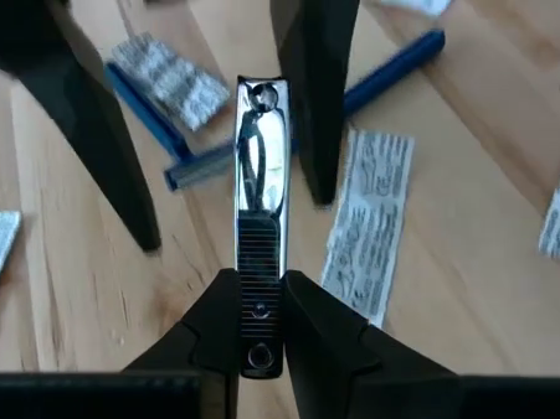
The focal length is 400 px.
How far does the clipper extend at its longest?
3.0 in
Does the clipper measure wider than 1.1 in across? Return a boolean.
false
